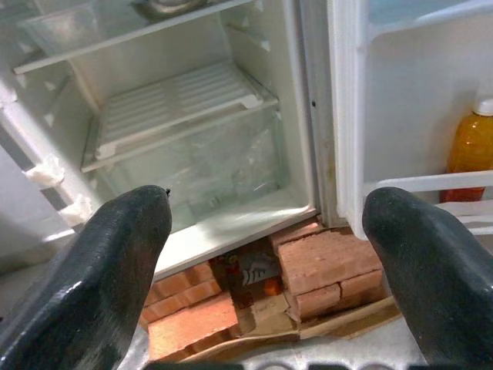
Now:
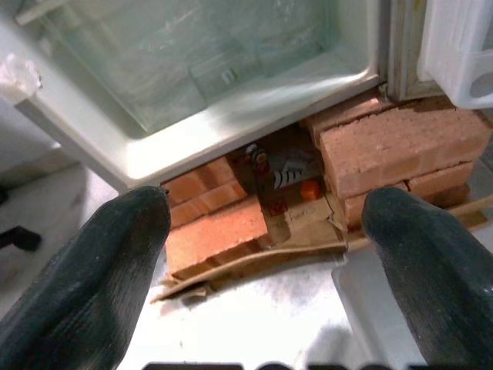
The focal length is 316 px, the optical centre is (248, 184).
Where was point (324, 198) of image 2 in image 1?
[282, 294]
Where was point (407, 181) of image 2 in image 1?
[339, 283]
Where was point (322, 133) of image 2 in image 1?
[279, 246]
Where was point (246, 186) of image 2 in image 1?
[221, 283]
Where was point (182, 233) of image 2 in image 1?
[164, 324]
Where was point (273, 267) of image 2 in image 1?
[240, 354]
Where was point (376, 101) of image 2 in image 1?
[316, 225]
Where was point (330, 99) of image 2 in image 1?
[284, 223]
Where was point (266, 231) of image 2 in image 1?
[236, 322]
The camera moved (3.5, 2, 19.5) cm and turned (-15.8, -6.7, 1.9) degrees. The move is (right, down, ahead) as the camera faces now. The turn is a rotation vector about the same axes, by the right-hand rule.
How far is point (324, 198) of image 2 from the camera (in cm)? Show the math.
Match in image 1: (282, 294)
Lens distortion: small
Corrected for the turn = (282, 294) rotated by (15.8, 6.7, -1.9) degrees = (319, 202)
Shift in x = 319 - 324 = -5 px, too small to triangulate
Depth by eye: about 65.0 cm
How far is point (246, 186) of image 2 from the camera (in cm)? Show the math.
Match in image 1: (221, 283)
Lens distortion: small
Corrected for the turn = (221, 283) rotated by (15.8, 6.7, -1.9) degrees = (260, 193)
Shift in x = 260 - 246 = 14 px
Pixels from centre = 260 - 248 = 12 px
Depth = (focal length * move right - pixels from centre * move ahead) / shift = (316 * 3.5 - 12 * 19.5) / 14 = (1106 - 234) / 14 = 872 / 14 = 62.3 cm
